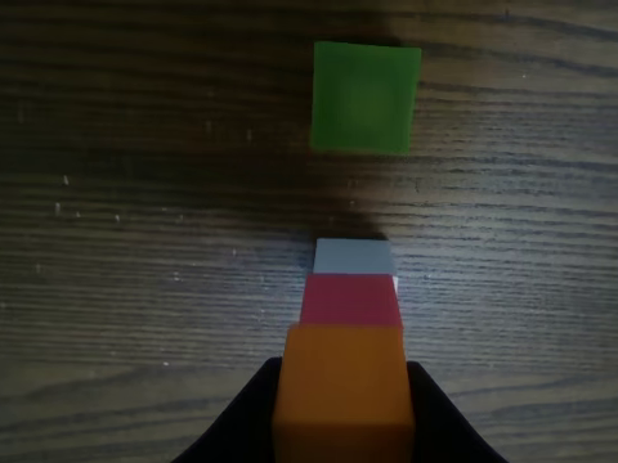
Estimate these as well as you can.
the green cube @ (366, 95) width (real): 1 in.
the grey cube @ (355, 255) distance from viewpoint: 5 in.
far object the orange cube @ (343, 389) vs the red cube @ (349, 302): The red cube.
